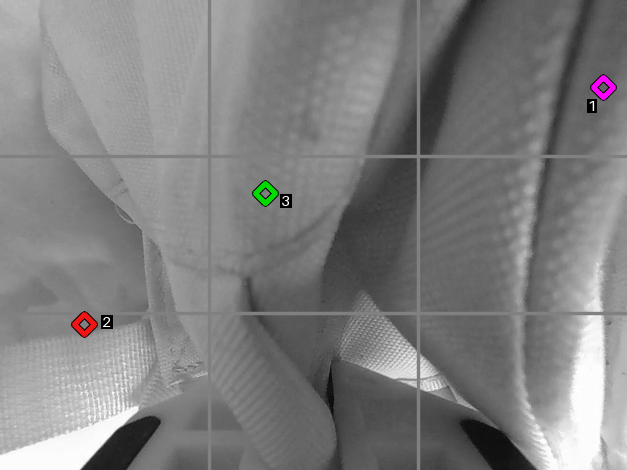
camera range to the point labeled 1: 4.3 cm
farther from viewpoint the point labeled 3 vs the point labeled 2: the point labeled 2
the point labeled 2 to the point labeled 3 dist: 9.4 cm
